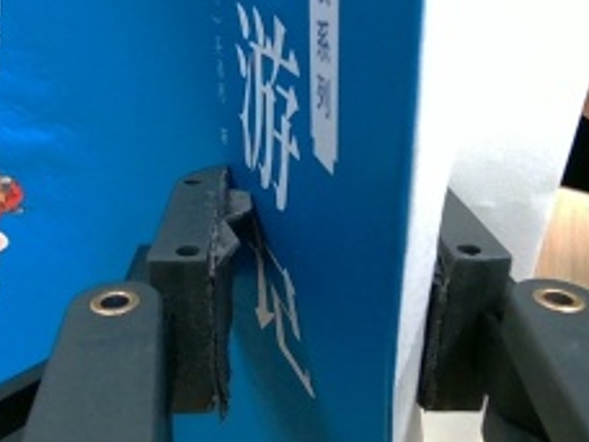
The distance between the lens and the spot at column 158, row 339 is 6.8 cm.
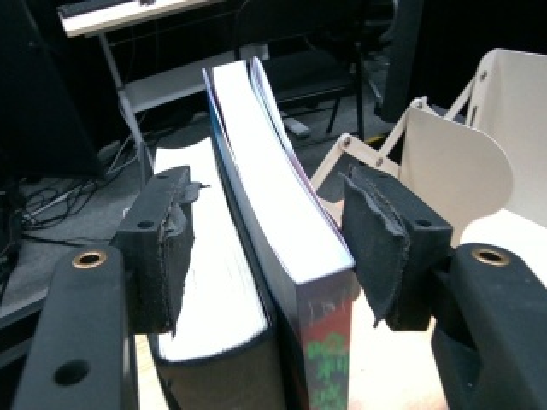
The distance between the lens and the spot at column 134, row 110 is 176.1 cm.
